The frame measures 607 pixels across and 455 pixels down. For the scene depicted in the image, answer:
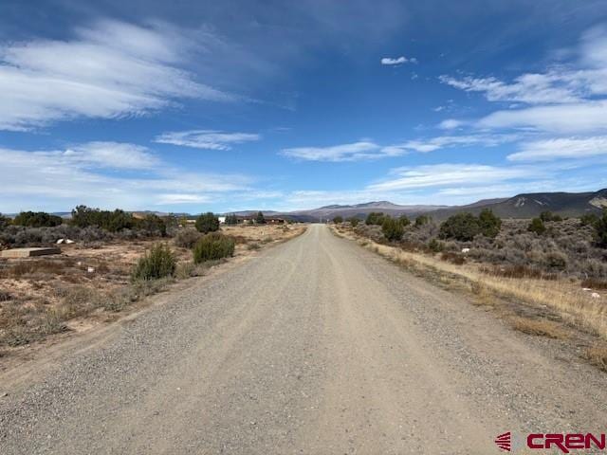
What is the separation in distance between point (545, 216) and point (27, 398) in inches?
3094

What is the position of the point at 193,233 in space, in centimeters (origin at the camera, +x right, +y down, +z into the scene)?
(-1115, 63, 4484)

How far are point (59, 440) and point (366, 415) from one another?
10.2 feet

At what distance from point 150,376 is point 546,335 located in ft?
23.8

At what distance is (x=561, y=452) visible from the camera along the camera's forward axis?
162 inches

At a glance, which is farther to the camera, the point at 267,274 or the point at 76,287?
the point at 267,274

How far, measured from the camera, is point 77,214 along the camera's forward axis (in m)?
57.1

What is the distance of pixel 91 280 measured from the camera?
18.2 metres

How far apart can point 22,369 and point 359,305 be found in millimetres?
7535

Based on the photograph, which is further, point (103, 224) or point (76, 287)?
point (103, 224)

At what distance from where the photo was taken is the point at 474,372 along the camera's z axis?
6.29 meters

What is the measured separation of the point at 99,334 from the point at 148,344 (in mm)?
1622

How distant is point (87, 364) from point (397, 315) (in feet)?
21.6

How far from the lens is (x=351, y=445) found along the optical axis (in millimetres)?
4203

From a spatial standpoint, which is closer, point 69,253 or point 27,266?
point 27,266

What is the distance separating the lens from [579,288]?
17938mm

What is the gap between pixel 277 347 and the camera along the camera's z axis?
24.8 feet

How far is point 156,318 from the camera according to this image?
395 inches

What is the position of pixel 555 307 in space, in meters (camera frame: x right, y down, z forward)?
(6.81, 2.17, 11.91)

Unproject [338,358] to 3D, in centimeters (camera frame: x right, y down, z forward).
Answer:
(54, 206, 692)

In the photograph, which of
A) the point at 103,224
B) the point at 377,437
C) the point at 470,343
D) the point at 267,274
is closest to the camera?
the point at 377,437

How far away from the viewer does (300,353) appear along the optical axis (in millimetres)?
7219

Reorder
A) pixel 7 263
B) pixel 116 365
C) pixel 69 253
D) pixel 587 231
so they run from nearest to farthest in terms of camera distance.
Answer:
pixel 116 365 < pixel 7 263 < pixel 69 253 < pixel 587 231
